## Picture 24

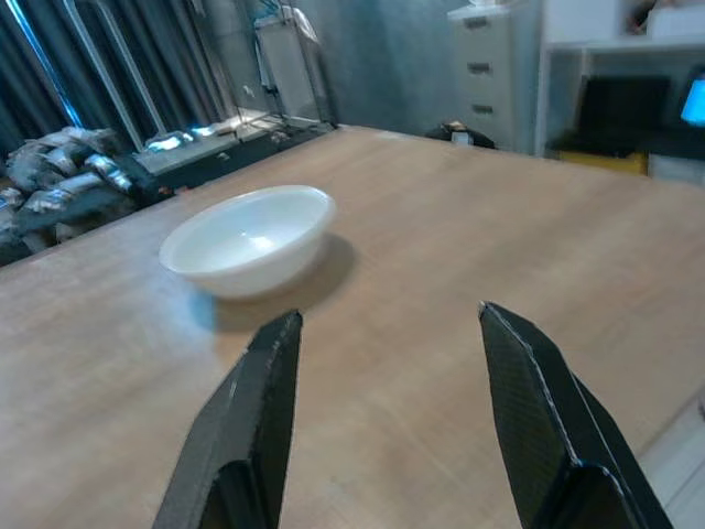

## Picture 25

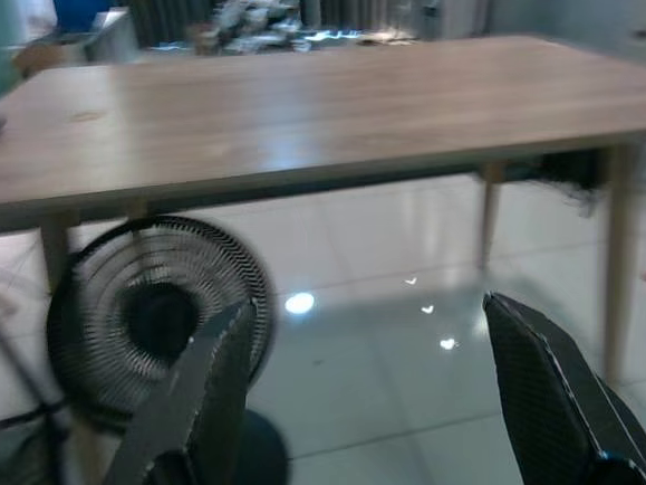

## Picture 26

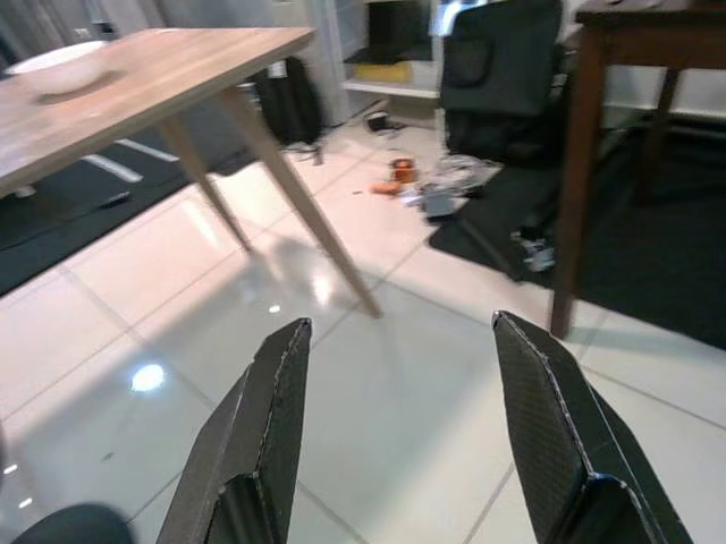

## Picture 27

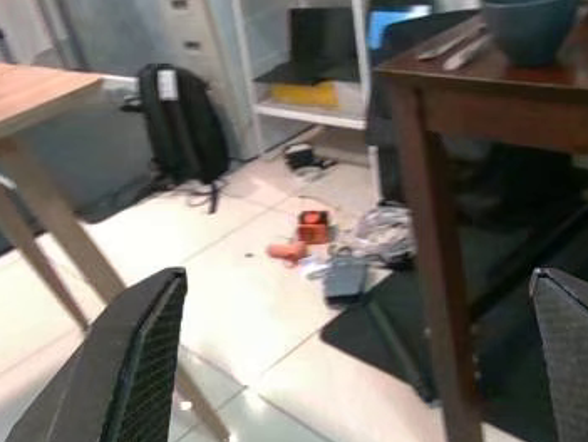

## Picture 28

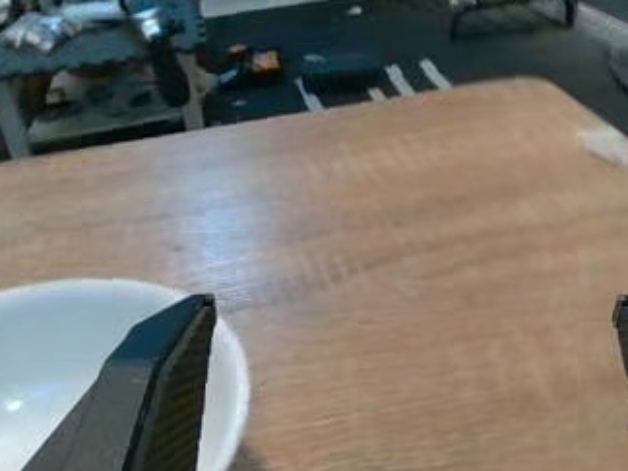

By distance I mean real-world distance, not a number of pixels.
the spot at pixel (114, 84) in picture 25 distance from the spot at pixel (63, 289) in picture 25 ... 0.40m
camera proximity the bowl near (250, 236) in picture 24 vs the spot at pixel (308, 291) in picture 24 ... The spot at pixel (308, 291) in picture 24
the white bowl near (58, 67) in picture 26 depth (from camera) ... 0.72m
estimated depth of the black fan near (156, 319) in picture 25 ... 0.58m
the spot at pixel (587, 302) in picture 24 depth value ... 0.27m
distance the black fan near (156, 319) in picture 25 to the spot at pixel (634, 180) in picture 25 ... 0.72m
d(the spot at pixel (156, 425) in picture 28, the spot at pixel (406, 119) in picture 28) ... 0.47m
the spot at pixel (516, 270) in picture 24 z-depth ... 0.31m
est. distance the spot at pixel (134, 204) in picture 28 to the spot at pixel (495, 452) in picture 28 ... 0.28m
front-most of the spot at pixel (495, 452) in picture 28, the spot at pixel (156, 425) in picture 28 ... The spot at pixel (156, 425) in picture 28
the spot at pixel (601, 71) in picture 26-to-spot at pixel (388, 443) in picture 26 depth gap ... 0.27m
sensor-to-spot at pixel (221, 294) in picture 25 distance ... 0.58m
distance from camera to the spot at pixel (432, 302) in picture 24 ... 0.30m
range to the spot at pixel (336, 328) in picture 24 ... 0.30m
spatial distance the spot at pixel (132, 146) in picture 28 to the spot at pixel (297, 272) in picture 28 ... 0.23m
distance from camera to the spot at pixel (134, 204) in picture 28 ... 0.46m
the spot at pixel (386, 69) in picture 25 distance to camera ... 0.76m
